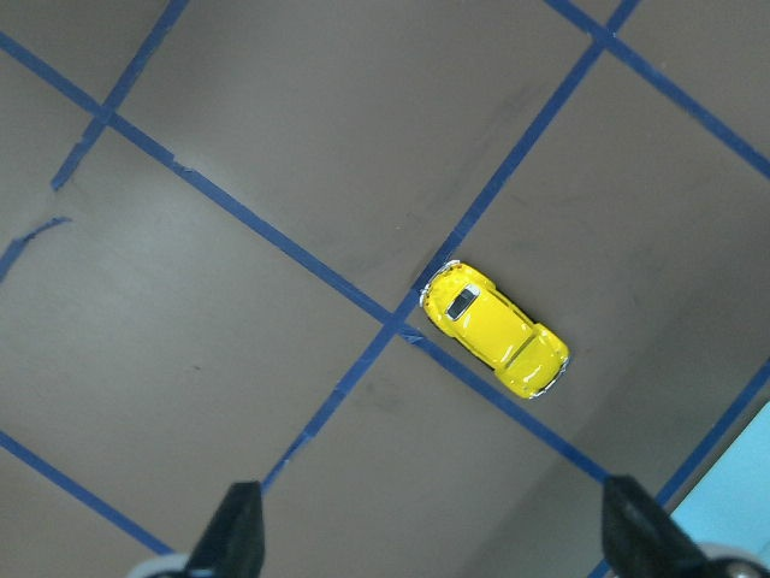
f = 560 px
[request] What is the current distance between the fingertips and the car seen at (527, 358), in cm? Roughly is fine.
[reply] 23
